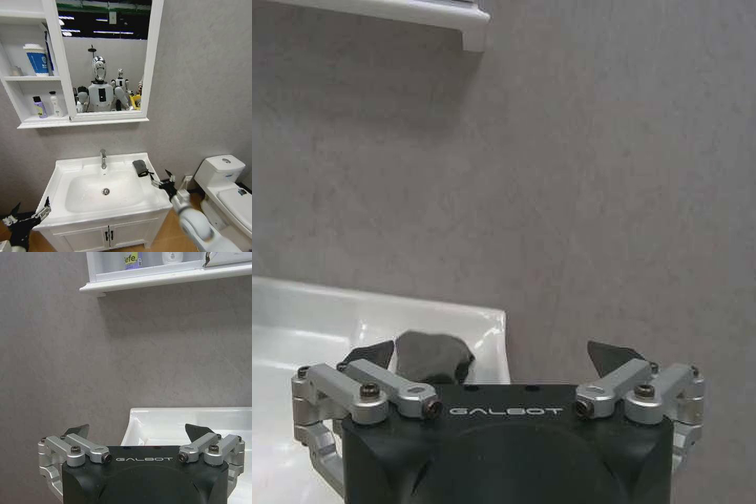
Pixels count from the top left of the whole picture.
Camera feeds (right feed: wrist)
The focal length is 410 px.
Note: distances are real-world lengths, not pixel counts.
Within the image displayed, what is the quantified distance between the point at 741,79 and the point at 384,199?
0.54m

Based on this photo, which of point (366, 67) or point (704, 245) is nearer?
point (366, 67)

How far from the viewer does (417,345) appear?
1.690 feet

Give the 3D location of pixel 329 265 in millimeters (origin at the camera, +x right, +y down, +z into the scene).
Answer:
(-266, 20, 598)

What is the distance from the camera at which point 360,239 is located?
0.59 meters

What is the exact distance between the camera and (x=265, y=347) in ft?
1.76

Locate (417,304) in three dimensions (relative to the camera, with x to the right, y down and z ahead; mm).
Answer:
(-132, 80, 608)

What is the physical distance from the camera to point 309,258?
0.59 meters

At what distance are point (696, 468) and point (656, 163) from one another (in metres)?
0.54

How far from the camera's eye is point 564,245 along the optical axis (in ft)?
2.06

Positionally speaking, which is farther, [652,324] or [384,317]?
[652,324]

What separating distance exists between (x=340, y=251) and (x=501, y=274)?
0.806ft

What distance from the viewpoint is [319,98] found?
54.5 centimetres

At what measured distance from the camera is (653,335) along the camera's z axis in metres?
0.68

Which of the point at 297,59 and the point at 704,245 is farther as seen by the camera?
the point at 704,245

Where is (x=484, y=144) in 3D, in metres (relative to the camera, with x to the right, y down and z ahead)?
(-0.029, -0.154, 0.581)

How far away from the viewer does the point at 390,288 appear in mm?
614

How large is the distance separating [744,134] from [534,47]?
0.33 m

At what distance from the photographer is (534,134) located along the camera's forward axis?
0.58 metres

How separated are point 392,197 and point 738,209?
522 mm

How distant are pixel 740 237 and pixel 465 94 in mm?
471
